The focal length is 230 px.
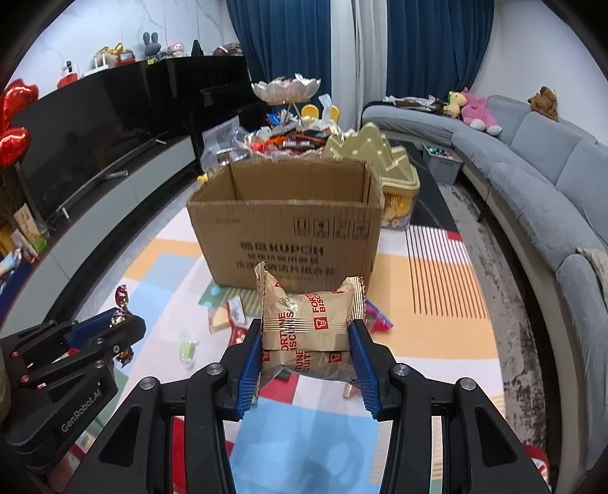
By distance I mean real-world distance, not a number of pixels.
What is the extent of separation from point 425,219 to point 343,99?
2259mm

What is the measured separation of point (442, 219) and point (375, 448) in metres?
0.474

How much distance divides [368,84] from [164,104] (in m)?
1.994

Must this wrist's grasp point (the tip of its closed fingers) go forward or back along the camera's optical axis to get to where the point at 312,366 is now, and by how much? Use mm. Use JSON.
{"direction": "back", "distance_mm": 32}

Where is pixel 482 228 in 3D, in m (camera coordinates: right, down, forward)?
(1.007, -0.191, 1.068)

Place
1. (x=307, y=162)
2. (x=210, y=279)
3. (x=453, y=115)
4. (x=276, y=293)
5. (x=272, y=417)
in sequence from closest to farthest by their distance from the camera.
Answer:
1. (x=276, y=293)
2. (x=272, y=417)
3. (x=307, y=162)
4. (x=210, y=279)
5. (x=453, y=115)

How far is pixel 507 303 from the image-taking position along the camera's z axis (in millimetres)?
713

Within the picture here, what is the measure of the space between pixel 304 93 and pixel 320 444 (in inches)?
28.16

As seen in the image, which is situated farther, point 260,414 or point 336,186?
point 336,186

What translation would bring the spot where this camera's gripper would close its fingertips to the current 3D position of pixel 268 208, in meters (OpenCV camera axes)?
(-0.042, -0.091, 0.108)

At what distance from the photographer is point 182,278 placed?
0.374m

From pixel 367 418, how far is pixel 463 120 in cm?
251.1

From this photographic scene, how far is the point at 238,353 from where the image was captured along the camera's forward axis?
82 millimetres

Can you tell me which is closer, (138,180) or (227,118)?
(138,180)

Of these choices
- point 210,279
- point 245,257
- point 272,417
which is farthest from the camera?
point 210,279

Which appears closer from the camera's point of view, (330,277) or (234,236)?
(234,236)

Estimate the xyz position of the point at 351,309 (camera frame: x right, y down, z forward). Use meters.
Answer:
(0.022, 0.024, 0.114)

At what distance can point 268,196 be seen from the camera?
0.386m

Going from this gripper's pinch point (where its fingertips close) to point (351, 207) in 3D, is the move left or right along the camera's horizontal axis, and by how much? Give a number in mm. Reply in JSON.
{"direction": "right", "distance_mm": 42}

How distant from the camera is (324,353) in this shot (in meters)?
0.099

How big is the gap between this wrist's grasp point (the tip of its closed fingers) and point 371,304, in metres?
0.192

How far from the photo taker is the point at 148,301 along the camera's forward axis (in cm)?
33.9

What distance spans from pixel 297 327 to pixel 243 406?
45 mm

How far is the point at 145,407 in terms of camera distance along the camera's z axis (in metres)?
0.047

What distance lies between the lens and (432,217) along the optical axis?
0.475 m

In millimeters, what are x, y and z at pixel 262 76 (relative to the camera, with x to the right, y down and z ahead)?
(-519, -2129, 2041)

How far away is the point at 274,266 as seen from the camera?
0.299 metres
